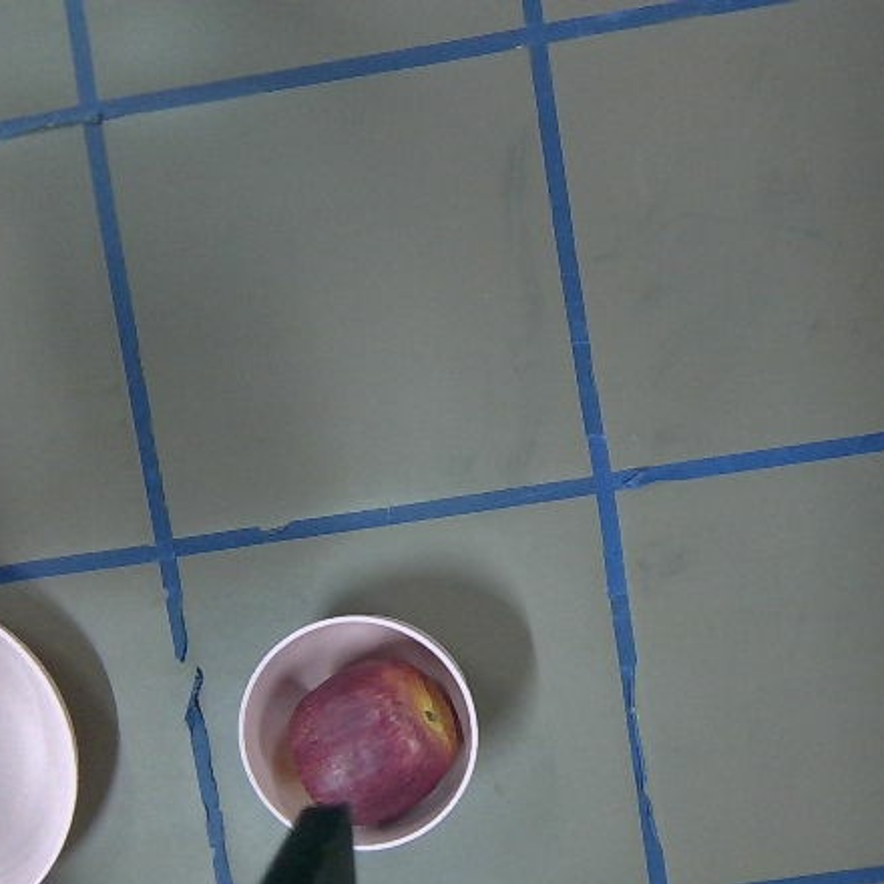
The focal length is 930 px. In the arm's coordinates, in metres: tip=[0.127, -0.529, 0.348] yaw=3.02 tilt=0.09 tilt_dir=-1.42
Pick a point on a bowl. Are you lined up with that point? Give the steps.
Bowl: pixel (324, 647)
Going straight down, the gripper lands at: (607, 580)
Error right in the image ~ -0.155 m
Error up in the image ~ -0.033 m
Image right, in the arm's axes = (cos(yaw), sin(yaw)) = (cos(3.02), sin(3.02)) = (-0.993, 0.121)
Image up, in the arm's axes = (-sin(yaw), cos(yaw)) = (-0.121, -0.993)
Move = error right * image right + error up * image up = -0.155 * (-0.993, 0.121) + (-0.033) * (-0.121, -0.993) = (0.158, 0.014) m
New position = tip + move = (0.127, -0.529) + (0.158, 0.014) = (0.285, -0.515) m
Distance to move = sqrt(0.158**2 + 0.014**2) = 0.159 m
Lined up (within 0.02 m)? 0.159 >= 0.02, so no
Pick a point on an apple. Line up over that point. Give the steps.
Apple: pixel (378, 732)
Going straight down, the gripper lands at: (607, 580)
Error right in the image ~ -0.117 m
Error up in the image ~ -0.069 m
Image right, in the arm's axes = (cos(yaw), sin(yaw)) = (cos(3.02), sin(3.02)) = (-0.993, 0.121)
Image up, in the arm's axes = (-sin(yaw), cos(yaw)) = (-0.121, -0.993)
Move = error right * image right + error up * image up = -0.117 * (-0.993, 0.121) + (-0.069) * (-0.121, -0.993) = (0.125, 0.054) m
New position = tip + move = (0.127, -0.529) + (0.125, 0.054) = (0.252, -0.475) m
Distance to move = sqrt(0.125**2 + 0.054**2) = 0.136 m
Lined up to begin with (within 0.02 m)? 0.136 >= 0.02, so no
